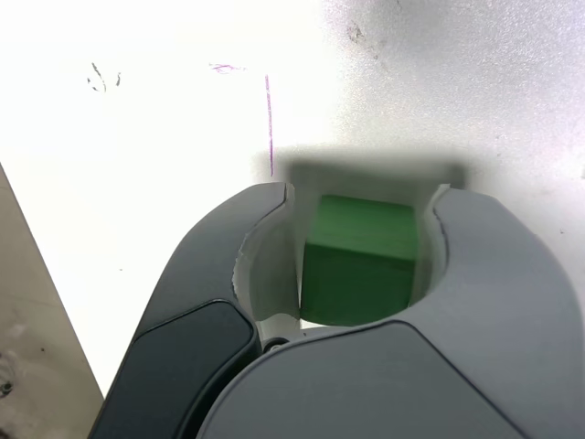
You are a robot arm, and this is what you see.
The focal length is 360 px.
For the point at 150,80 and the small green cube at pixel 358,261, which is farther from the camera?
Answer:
The point at 150,80.
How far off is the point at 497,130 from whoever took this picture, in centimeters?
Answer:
Approx. 13.0 cm.
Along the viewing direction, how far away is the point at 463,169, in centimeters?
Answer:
Approx. 14.0 cm.
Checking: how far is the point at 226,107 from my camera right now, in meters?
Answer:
Approx. 0.152 m.
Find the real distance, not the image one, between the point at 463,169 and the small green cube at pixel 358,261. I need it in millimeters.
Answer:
Approx. 60 mm.
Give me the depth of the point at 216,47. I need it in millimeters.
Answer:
Approx. 139 mm.
